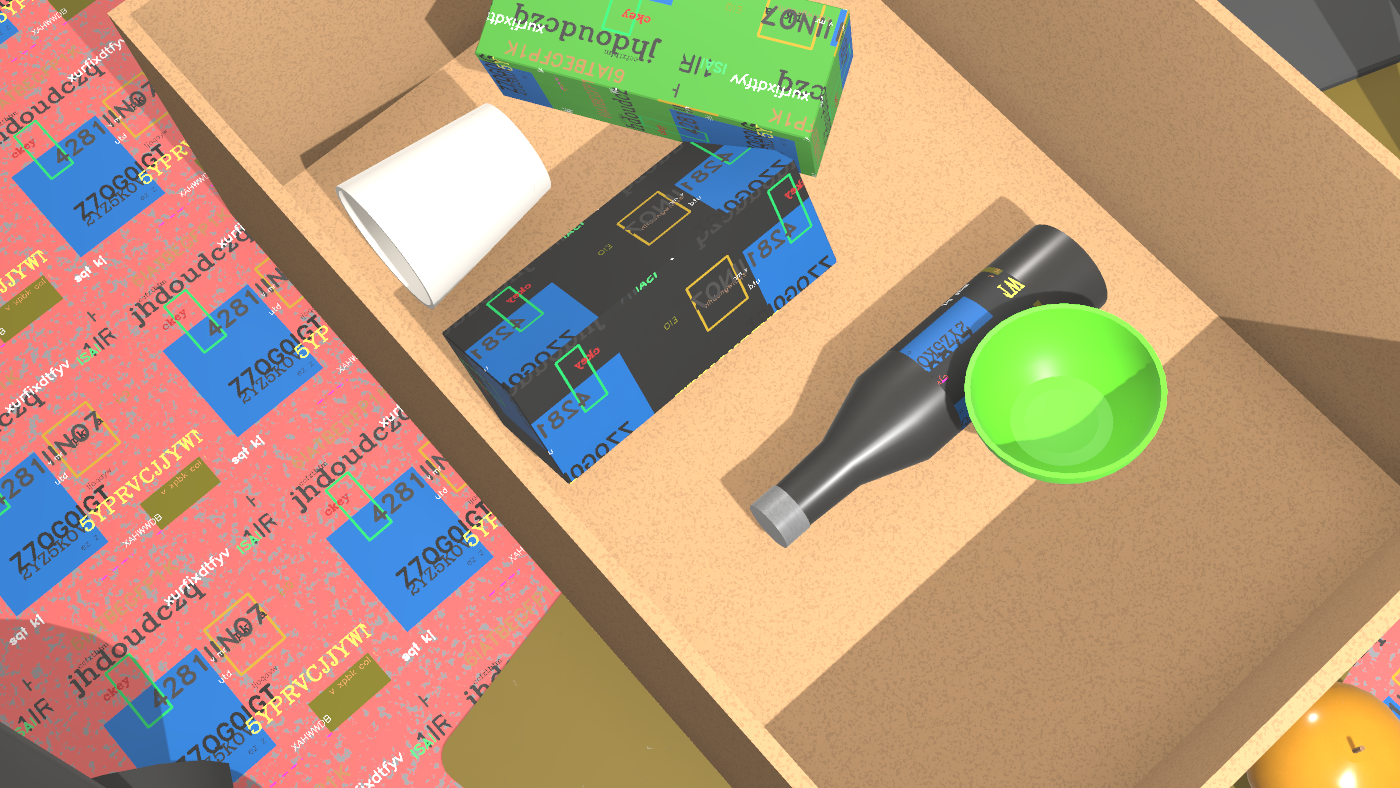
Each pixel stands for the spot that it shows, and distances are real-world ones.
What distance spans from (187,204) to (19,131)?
119 millimetres

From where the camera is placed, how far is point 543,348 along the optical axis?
86.5 cm

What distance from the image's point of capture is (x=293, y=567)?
36.80 inches

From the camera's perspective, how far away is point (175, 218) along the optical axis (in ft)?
3.30

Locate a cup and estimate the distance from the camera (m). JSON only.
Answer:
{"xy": [446, 200], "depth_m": 0.919}

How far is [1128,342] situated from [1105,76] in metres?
0.14

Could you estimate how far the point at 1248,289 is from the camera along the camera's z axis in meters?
0.93

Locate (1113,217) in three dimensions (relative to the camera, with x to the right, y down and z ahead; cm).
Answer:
(24.7, -10.5, 99.9)

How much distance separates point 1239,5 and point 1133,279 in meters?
0.20

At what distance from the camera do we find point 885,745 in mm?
896

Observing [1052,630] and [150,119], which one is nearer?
[1052,630]

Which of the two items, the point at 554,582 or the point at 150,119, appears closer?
the point at 554,582

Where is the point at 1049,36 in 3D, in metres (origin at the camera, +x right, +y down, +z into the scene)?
(0.192, -0.197, 0.922)

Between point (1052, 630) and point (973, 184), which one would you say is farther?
point (973, 184)

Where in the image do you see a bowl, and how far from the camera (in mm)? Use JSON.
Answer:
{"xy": [1065, 393], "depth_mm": 913}

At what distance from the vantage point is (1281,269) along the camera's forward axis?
0.89 metres

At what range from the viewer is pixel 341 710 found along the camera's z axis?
90.8 centimetres

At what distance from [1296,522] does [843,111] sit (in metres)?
0.36

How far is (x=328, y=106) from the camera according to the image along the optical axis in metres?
0.98
